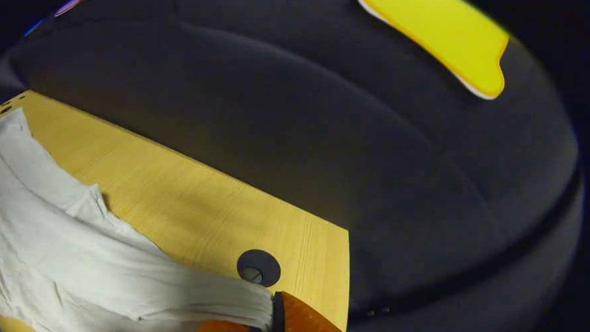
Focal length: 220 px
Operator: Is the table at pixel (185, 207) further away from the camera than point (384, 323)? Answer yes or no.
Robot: No
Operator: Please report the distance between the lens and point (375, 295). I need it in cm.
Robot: About 37.2 cm
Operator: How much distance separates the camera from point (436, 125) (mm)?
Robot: About 194 mm
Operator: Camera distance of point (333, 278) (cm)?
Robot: About 26.6 cm
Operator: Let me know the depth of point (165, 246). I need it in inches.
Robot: About 7.4 in
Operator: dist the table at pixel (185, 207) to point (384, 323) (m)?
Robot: About 0.473 m
